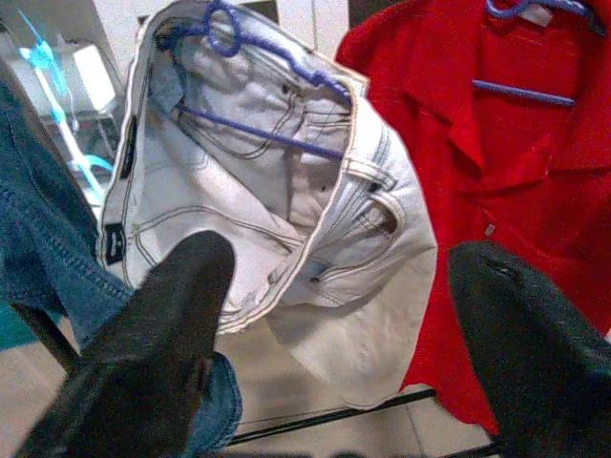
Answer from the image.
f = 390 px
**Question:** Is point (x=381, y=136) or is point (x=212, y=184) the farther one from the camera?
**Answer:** point (x=212, y=184)

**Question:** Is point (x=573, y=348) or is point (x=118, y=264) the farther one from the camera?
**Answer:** point (x=118, y=264)

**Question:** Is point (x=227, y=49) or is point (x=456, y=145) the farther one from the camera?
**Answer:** point (x=456, y=145)

